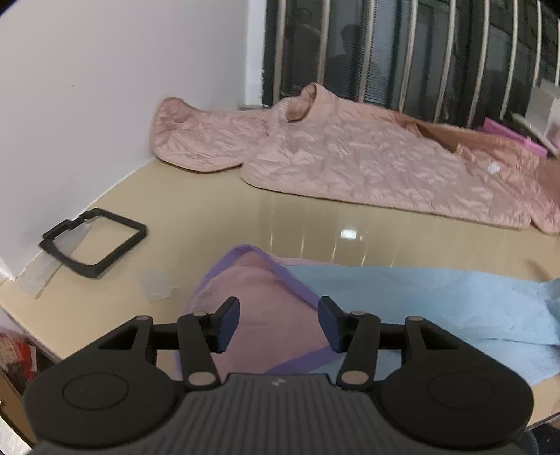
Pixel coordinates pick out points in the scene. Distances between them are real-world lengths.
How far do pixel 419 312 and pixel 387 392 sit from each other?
155 millimetres

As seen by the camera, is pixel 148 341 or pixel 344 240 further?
pixel 344 240

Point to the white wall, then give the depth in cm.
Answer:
[88, 88], 22.6 cm

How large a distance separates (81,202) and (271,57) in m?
0.754

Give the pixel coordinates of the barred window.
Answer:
(403, 53)

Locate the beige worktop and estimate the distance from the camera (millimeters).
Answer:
(217, 224), 267 millimeters

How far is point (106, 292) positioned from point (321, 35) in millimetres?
809

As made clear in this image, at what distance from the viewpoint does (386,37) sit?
577mm

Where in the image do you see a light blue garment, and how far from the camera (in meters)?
[438, 305], 0.183 meters

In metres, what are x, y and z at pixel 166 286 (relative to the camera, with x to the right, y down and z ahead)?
(-0.092, 0.038, 0.198)

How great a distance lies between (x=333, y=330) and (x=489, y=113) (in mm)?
988

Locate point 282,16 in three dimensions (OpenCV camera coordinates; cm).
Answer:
(0.8, -66.2, 57.3)

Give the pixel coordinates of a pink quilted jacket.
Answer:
[350,158]

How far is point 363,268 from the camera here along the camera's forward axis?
219mm

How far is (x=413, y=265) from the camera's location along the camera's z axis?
0.231m

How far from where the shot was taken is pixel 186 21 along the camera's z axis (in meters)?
0.372

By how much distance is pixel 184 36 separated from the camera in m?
0.388

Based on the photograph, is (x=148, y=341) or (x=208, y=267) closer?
(x=148, y=341)

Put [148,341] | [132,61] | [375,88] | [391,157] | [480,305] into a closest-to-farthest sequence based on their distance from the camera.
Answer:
[148,341] → [480,305] → [132,61] → [391,157] → [375,88]

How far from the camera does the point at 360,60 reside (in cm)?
63.3

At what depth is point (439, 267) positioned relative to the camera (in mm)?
230

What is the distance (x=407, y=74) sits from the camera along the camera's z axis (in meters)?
0.613
